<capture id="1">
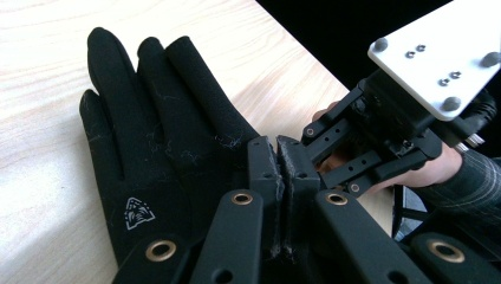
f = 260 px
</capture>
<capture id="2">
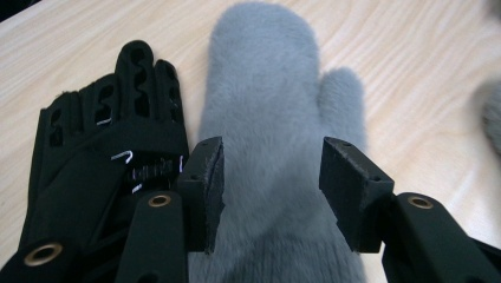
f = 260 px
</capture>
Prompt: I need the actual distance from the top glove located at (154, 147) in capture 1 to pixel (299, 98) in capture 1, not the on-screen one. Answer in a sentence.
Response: I'd say 220 millimeters.

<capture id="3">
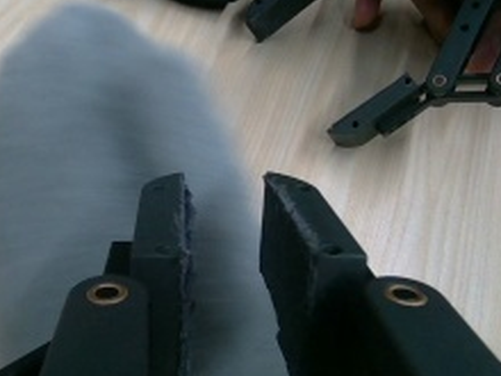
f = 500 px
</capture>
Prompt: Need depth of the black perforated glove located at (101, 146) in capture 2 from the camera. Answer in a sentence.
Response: I'd estimate 145 millimeters.

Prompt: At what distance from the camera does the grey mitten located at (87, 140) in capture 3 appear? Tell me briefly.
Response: Close to 199 millimeters.

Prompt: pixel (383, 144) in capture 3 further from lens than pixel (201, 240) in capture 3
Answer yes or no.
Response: Yes.

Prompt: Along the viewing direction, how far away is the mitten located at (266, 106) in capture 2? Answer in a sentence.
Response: I'd say 164 millimeters.

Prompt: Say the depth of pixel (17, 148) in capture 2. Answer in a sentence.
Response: The camera is 173 millimeters from pixel (17, 148) in capture 2.

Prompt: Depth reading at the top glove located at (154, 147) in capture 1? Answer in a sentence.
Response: The depth is 166 millimeters.

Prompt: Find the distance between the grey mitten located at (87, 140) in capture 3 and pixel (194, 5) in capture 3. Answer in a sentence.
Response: I'd say 111 millimeters.

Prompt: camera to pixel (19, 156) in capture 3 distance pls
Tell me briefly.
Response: About 184 millimeters from the camera.

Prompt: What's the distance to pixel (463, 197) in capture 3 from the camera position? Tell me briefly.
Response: About 250 millimeters from the camera.

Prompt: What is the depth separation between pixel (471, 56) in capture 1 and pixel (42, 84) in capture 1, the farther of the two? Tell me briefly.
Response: Looks like 31 millimeters.

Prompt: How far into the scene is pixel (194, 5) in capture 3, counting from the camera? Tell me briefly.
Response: Roughly 267 millimeters.

